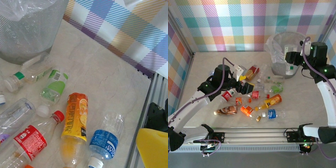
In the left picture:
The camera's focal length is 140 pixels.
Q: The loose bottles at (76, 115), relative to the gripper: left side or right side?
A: right
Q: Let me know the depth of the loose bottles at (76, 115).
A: ~347 millimetres
